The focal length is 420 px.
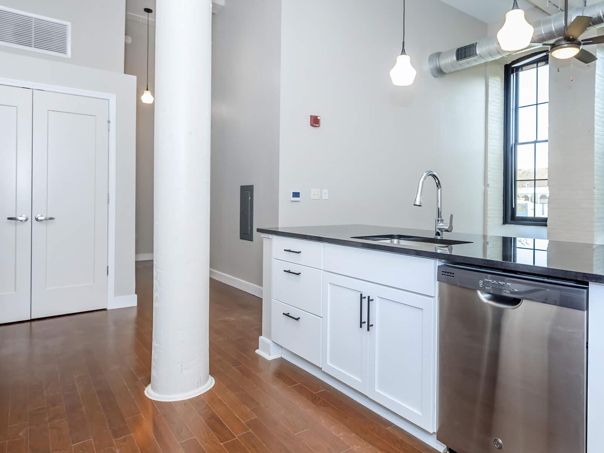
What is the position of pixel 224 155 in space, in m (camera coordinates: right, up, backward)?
(-0.97, 0.93, -5.53)

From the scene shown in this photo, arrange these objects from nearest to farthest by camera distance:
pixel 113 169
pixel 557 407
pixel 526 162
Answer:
pixel 557 407
pixel 113 169
pixel 526 162

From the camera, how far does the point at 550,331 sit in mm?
1345

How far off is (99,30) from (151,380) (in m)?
3.66

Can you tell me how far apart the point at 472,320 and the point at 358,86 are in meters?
3.65

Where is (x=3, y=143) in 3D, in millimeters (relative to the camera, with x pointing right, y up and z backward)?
(-2544, 731, -3954)

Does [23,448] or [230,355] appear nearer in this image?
[23,448]

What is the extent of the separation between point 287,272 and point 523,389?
5.65ft

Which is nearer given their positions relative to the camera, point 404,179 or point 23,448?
point 23,448

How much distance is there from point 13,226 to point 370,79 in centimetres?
380

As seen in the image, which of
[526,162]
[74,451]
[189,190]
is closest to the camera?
[74,451]

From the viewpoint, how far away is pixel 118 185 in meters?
4.47

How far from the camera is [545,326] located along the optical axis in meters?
1.36

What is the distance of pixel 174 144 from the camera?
245 centimetres

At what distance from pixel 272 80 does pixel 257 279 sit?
7.15ft

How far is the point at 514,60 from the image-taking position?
5.65 m

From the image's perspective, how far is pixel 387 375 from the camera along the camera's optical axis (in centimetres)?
209

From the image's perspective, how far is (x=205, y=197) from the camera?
101 inches

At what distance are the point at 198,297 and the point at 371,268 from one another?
105 centimetres

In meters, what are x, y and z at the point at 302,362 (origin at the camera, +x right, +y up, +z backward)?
(0.02, -0.90, -2.88)

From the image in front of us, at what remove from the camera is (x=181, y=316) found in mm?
2514

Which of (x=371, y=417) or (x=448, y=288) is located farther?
(x=371, y=417)

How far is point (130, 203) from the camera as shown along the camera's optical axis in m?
4.51
